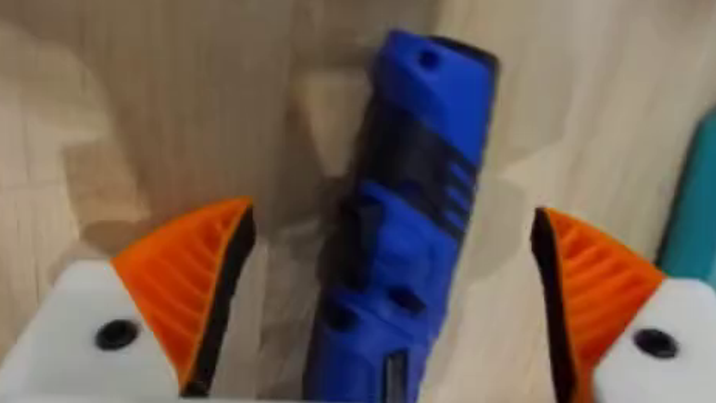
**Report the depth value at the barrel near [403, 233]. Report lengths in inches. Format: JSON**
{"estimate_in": 7.3}

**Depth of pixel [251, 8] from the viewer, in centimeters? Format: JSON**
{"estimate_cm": 17.7}

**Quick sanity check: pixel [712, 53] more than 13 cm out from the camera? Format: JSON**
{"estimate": true}

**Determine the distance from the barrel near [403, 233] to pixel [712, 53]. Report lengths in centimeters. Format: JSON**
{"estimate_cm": 17.6}

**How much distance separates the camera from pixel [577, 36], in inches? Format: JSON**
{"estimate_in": 8.7}

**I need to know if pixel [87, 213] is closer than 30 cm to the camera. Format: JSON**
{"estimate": true}

